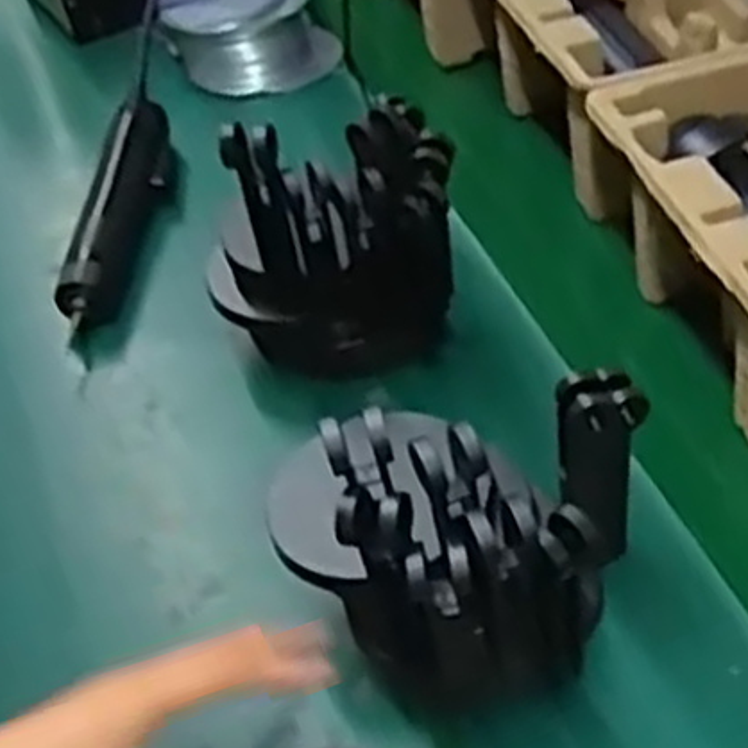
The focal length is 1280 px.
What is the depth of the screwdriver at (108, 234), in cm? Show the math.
Edges: (160, 106), (78, 343)
Real size parallel to the image plane ≈ 16.1 cm
Apparent size = √((160 − 78)² + (343 − 106)²) = 251 px
Distance from the camera = focal length × real size / apparent size = 1280 × 16.1 / 251 = 82.1 cm
